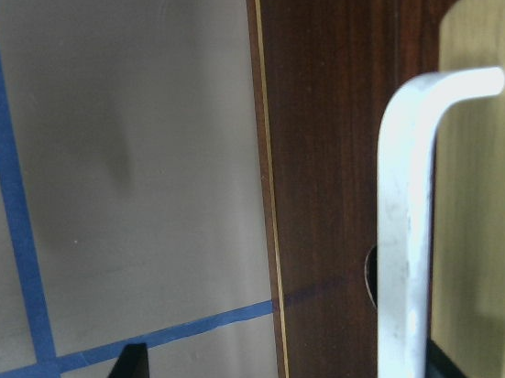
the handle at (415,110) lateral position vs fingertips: Right by 32 mm
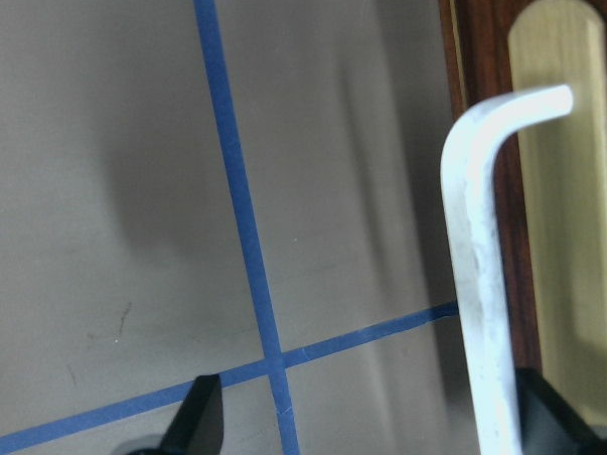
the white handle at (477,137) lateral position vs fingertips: Right by 29 mm
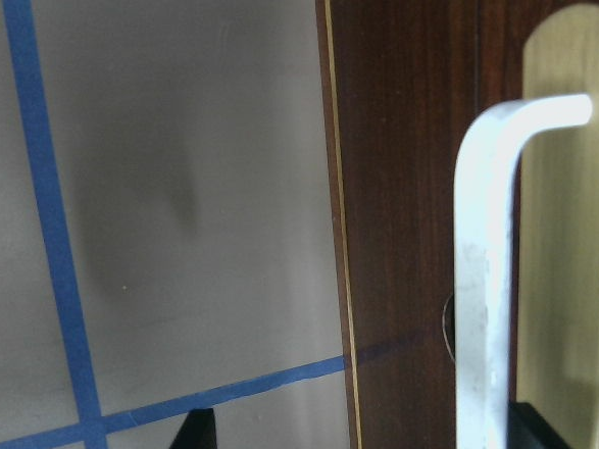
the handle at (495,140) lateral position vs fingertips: Right by 28 mm
